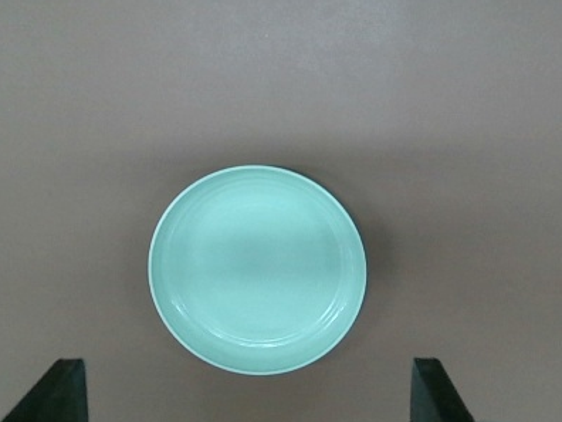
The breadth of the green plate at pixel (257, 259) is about 199 millimeters.
